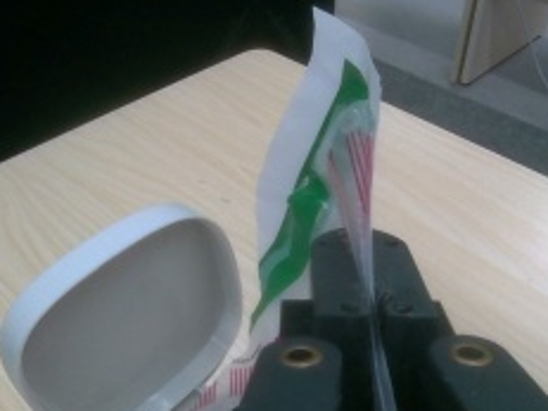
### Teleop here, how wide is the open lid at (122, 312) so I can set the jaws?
Around 7.4cm, I'd say.

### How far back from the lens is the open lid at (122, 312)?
About 15.5cm from the camera.

